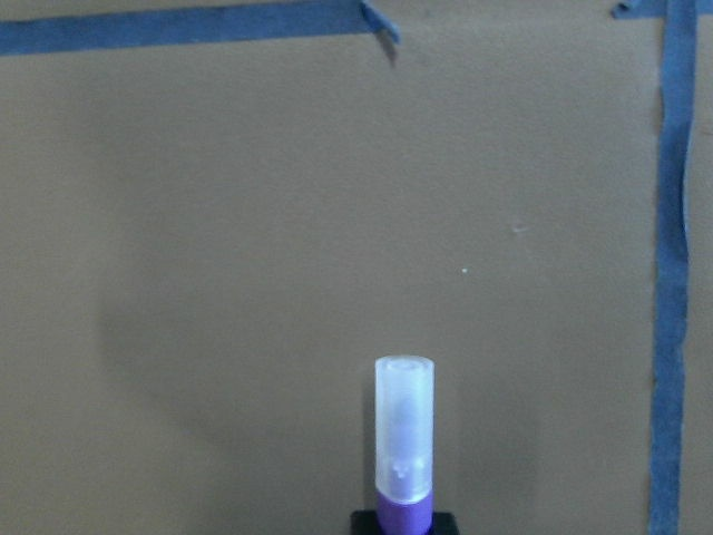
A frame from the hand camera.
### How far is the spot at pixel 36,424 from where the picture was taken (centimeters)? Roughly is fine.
17 cm

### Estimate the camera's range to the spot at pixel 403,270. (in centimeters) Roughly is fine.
16 cm

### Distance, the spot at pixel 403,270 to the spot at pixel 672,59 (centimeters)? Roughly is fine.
10 cm

